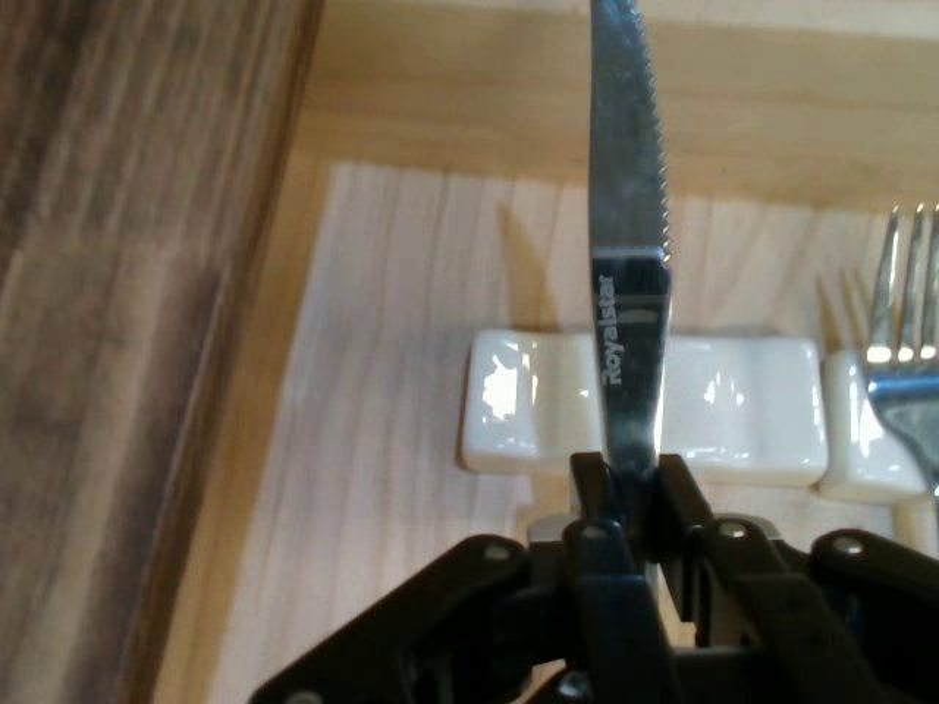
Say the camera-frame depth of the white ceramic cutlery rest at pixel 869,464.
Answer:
25.0 cm.
